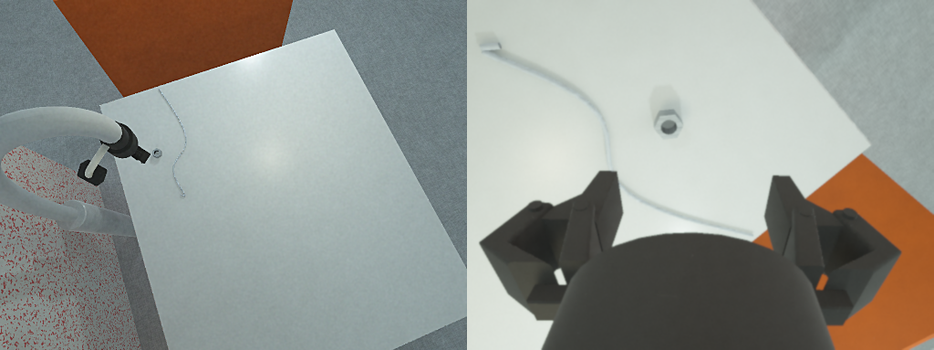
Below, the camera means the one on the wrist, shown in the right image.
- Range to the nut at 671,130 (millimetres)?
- 297 mm
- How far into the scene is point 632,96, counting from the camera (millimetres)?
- 275 mm
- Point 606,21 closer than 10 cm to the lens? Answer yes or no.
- no
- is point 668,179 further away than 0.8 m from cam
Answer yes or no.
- no
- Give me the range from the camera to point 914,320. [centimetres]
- 50.0 cm
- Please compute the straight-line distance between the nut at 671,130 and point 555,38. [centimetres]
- 12.6 cm
